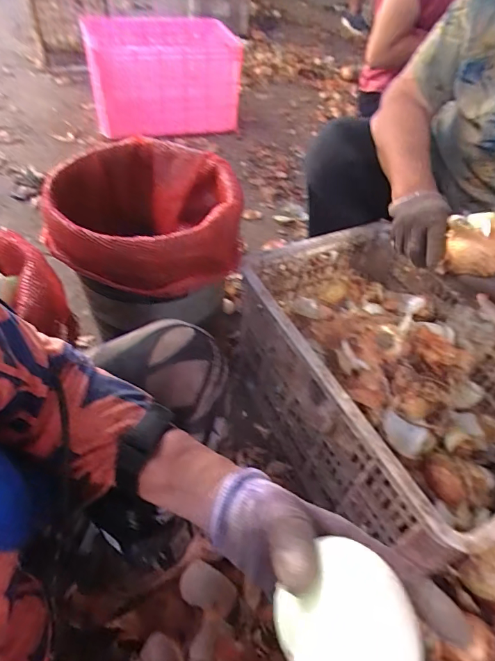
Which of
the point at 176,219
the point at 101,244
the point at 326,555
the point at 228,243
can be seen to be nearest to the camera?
the point at 326,555

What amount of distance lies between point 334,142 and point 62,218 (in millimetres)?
478

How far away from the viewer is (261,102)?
6.180ft

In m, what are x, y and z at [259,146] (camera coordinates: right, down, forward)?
(0.044, -0.672, 1.537)

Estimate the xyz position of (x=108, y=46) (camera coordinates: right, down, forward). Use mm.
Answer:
(-486, -987, 1466)

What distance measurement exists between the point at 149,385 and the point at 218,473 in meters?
0.12

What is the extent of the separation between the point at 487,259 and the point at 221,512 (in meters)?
0.45

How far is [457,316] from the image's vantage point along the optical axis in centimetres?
78.8

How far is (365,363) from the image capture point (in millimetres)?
707

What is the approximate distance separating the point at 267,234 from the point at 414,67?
1.946 feet

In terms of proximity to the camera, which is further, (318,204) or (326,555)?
(318,204)

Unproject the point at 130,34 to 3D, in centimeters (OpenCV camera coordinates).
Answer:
(-40.1, -101.3, 144.0)

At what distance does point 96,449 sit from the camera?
328 mm

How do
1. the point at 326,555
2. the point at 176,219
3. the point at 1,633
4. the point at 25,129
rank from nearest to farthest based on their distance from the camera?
the point at 326,555, the point at 1,633, the point at 176,219, the point at 25,129

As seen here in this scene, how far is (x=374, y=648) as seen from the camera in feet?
0.74

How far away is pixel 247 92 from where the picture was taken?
184.9 cm

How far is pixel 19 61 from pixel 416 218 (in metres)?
2.19

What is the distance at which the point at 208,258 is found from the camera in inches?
25.15

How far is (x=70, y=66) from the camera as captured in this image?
193.7 centimetres

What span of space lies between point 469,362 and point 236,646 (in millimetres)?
575

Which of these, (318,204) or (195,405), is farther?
(318,204)

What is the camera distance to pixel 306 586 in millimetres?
220
